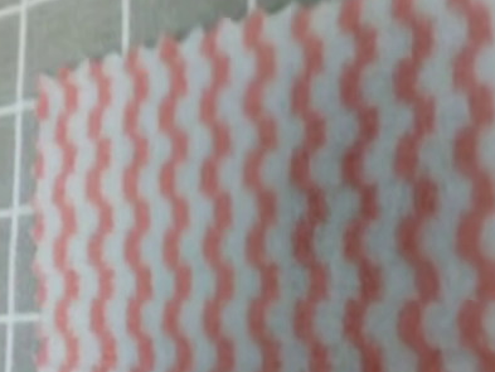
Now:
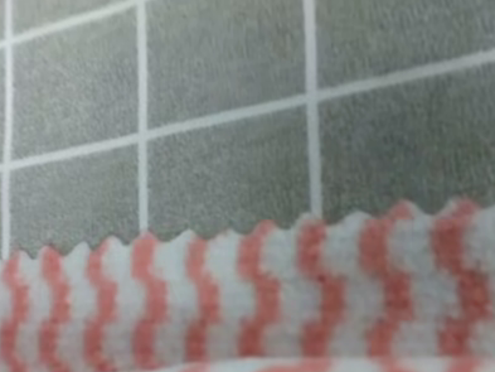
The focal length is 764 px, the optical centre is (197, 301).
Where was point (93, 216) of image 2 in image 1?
[207, 6]
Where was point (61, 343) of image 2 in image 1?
[179, 114]
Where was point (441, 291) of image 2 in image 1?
out of view
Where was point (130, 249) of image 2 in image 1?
[241, 27]
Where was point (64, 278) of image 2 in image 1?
[182, 60]
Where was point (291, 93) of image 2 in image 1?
out of view
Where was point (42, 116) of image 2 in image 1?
out of view
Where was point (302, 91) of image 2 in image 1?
out of view
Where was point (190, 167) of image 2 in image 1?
out of view
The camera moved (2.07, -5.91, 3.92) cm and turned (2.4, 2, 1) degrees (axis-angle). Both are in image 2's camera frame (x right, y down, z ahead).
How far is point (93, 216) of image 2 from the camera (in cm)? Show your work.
Same point in image 1: (207, 6)
Lens distortion: small
Corrected for the turn = (207, 6) rotated by (-2.4, -2, -1) degrees = (176, 42)
Shift in y = 42 − 216 = -174 px
Pixels from centre = 42 − 301 = -259 px
Depth = (focal length × move down − pixels from centre × move ahead) / shift = (764 × (-5.91) − (-259) × 3.92) / (-174) = (-4515.24 − (-1015.28)) / (-174) = -3499.96 / (-174) = 20.1 cm
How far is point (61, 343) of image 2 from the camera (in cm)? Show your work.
Same point in image 1: (179, 114)
Lens distortion: small
Corrected for the turn = (179, 114) rotated by (-2.4, -2, -1) degrees = (150, 148)
Shift in y = 148 − 343 = -195 px
Pixels from centre = 148 − 301 = -153 px
Depth = (focal length × move down − pixels from centre × move ahead) / shift = (764 × (-5.91) − (-153) × 3.92) / (-195) = (-4515.24 − (-599.76)) / (-195) = -3915.48 / (-195) = 20.1 cm
